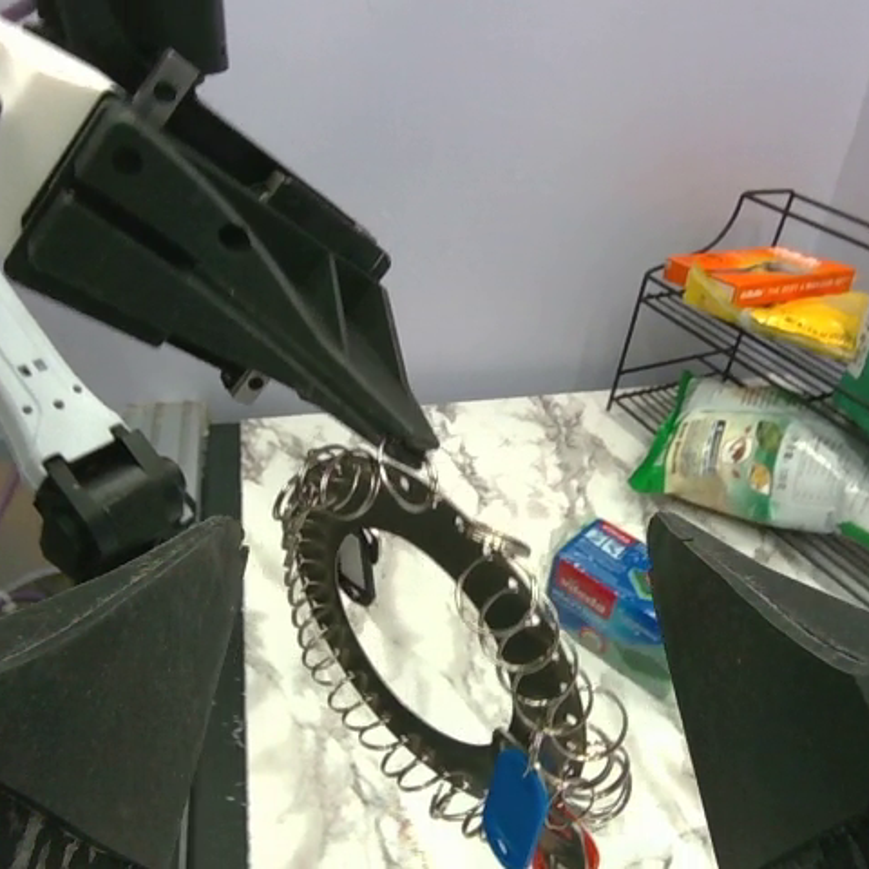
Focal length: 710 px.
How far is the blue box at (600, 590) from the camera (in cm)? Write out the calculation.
True size ≈ 10.8 cm
Opposite edges: (589, 523), (613, 666)
Size in pixels = sqrt((613 - 589)^2 + (666 - 523)^2) = 145 px
Depth = focal length * true size / size in pixels = 710 * 10.8 / 145 = 52.9 cm
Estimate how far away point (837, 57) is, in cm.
75.3
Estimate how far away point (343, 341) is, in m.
0.213
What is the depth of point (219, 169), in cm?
22.5
